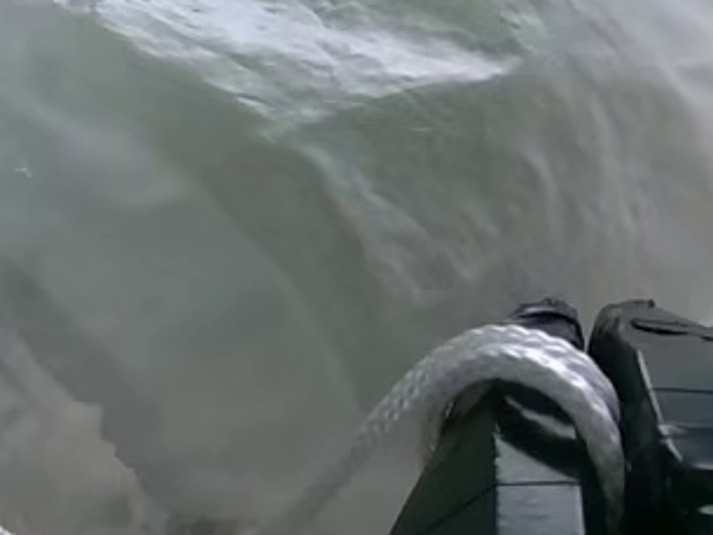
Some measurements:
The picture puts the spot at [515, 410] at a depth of 7.0 centimetres.
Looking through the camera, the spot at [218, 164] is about 10.1 centimetres away.
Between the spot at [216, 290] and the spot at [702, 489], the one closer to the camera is the spot at [702, 489].
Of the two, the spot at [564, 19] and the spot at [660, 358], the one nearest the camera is the spot at [660, 358].
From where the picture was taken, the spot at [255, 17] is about 11.2 centimetres away.
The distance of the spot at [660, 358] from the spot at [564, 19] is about 5.9 centimetres.
